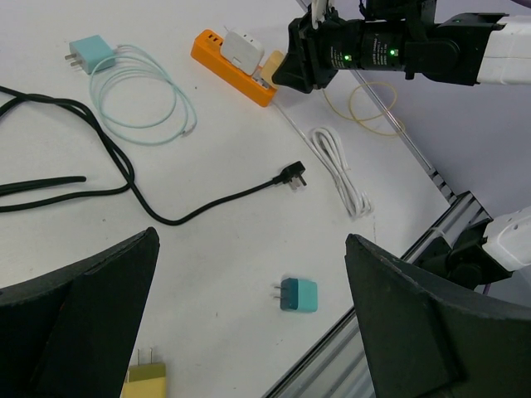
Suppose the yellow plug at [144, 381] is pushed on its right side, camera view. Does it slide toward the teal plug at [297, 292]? No.
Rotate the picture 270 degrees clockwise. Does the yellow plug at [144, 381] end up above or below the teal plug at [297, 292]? Below.
